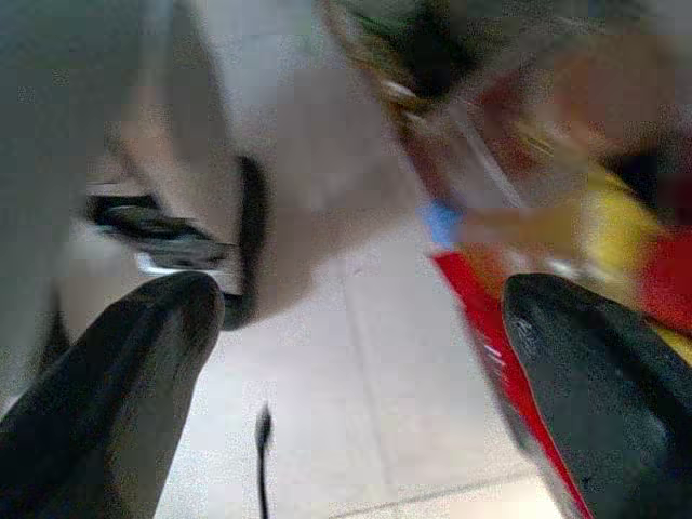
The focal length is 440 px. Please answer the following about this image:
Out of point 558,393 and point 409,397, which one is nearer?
point 558,393

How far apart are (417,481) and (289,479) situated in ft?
0.557

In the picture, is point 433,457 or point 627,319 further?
point 433,457

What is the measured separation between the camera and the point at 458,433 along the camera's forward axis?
1.865ft

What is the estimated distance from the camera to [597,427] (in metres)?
0.071

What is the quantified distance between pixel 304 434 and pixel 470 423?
216 millimetres

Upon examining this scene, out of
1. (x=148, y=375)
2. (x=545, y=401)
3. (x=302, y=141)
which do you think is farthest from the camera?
(x=302, y=141)

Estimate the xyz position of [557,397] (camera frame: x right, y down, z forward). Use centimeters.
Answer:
(4.0, 2.7, 8.2)

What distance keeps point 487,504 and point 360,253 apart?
0.377m

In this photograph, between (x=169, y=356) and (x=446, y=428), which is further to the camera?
(x=446, y=428)

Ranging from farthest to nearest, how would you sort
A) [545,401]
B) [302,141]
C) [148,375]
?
[302,141]
[545,401]
[148,375]

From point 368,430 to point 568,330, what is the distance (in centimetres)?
53.7

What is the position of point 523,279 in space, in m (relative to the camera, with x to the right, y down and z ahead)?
(0.038, 0.005, 0.094)

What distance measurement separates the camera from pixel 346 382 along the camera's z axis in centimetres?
56.1

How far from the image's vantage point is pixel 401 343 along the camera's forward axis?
0.557m

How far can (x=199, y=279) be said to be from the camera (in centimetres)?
9.3

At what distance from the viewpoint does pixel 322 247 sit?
1.802 feet

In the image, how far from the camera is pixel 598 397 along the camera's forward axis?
70mm

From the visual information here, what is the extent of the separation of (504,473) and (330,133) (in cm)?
49.4

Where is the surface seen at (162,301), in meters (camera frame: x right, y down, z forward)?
(-0.033, 0.008, 0.078)

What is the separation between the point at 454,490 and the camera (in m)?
0.579

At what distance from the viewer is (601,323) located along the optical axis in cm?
7.2

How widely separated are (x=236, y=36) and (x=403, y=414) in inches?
20.37
